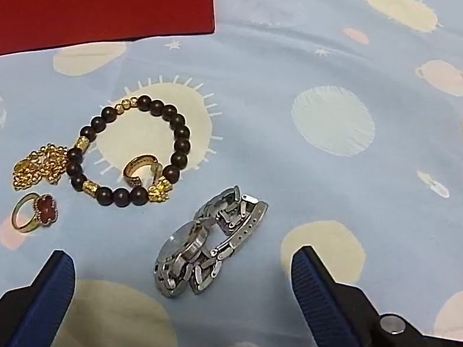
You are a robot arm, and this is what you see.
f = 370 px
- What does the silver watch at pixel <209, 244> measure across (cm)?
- About 2.2 cm across.
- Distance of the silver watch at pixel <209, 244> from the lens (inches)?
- Around 5.7 in.
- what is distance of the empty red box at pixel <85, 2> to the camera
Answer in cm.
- That's 21.2 cm.
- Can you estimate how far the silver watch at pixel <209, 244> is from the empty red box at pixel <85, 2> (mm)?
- About 166 mm, straight-line.
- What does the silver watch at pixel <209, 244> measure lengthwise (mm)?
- Maybe 53 mm.
